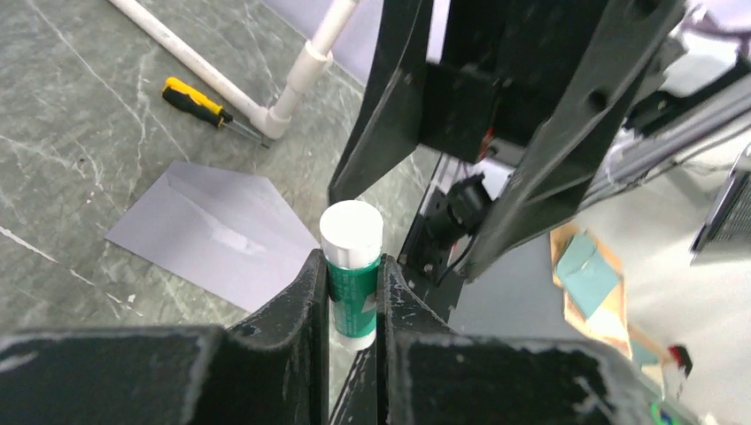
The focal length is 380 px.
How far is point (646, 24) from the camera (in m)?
0.13
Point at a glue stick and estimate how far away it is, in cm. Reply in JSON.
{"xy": [351, 219], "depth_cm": 11.9}
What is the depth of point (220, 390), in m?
0.03
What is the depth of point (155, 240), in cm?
43.3
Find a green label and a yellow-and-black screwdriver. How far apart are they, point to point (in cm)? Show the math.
Green label: at (352, 282), depth: about 10.9 cm
Yellow-and-black screwdriver: at (181, 95), depth: about 52.4 cm
Gap across the image: about 32.0 cm
Depth gap = 52.4 - 10.9 = 41.5 cm
Straight-line distance = sqrt(gap across the image^2 + depth gap^2) = sqrt(32.0^2 + 41.5^2) = 52.4 cm
